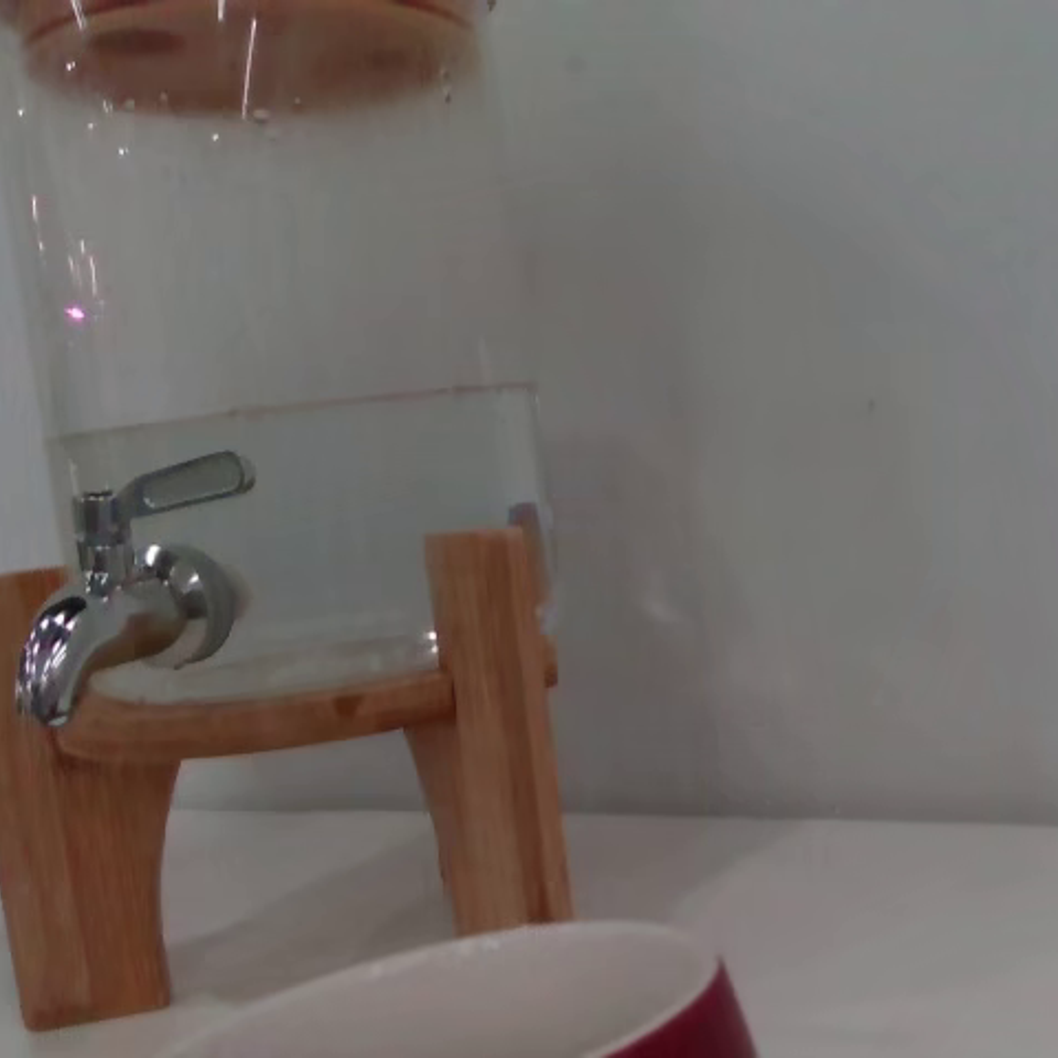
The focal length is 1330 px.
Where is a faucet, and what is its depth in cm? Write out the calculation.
Location: (115, 583)
Endpoints: (81, 567), (235, 620)
Apparent size = √((235 − 81)² + (620 − 567)²) = 163 px
True size ≈ 4.2 cm
Depth = focal length × true size / apparent size = 1330 × 4.2 / 163 = 34.3 cm
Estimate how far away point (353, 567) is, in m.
0.382
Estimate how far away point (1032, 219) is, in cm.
47.7
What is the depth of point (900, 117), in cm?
48.6
